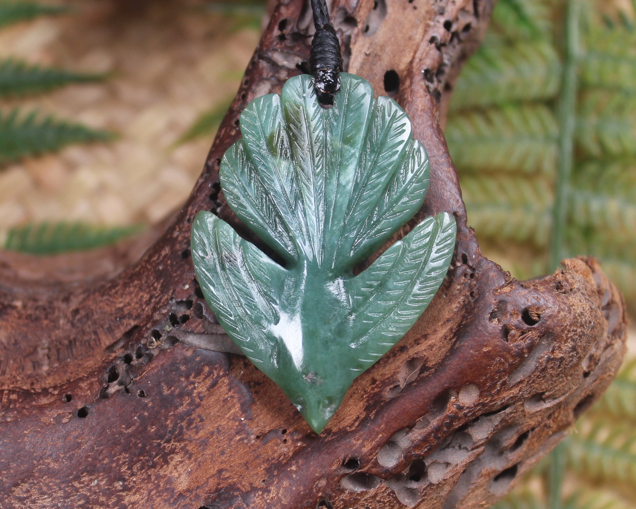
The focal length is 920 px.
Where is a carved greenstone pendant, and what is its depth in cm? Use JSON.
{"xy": [321, 238], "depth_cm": 14.7}
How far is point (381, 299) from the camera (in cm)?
14.5
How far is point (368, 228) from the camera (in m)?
0.148
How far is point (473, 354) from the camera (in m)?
0.146
